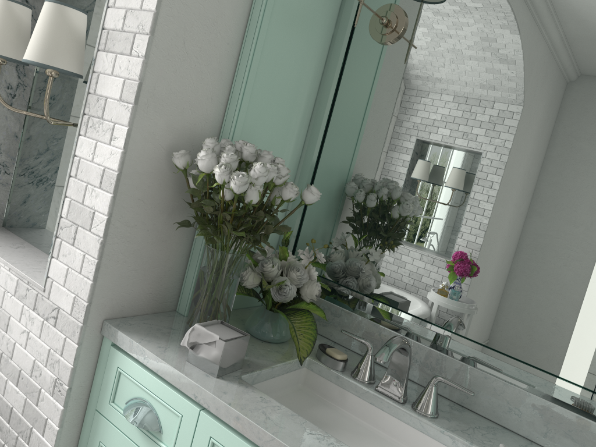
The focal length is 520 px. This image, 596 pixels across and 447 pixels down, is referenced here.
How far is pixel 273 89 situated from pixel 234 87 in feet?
0.53

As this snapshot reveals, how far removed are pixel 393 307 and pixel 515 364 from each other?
431mm

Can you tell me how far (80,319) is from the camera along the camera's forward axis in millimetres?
1542

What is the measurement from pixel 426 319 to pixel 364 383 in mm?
314

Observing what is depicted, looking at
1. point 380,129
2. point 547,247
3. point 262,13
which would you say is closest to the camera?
point 547,247

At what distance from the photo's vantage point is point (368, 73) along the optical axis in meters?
1.95

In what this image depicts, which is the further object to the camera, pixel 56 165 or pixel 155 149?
pixel 56 165

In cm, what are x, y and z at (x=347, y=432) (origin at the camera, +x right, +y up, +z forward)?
(15, -68, 153)

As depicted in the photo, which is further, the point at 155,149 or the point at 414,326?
the point at 414,326

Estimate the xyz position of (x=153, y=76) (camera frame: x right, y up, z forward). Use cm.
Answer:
(-42, 37, 150)

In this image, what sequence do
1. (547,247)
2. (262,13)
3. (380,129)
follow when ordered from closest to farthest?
1. (547,247)
2. (262,13)
3. (380,129)

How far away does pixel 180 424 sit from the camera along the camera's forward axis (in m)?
1.38

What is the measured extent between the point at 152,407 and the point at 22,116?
1.38 metres

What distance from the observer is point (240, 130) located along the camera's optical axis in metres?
1.76

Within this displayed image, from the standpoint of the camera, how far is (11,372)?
174 cm

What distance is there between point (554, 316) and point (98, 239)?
4.50ft

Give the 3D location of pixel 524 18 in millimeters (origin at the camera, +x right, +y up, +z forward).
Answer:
(723, 585, 1649)

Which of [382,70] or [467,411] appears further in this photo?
[382,70]

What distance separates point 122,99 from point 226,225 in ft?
1.56

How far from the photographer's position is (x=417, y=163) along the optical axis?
182 centimetres

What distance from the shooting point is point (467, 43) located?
1748 mm

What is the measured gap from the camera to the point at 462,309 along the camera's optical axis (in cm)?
169

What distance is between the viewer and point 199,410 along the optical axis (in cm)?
135
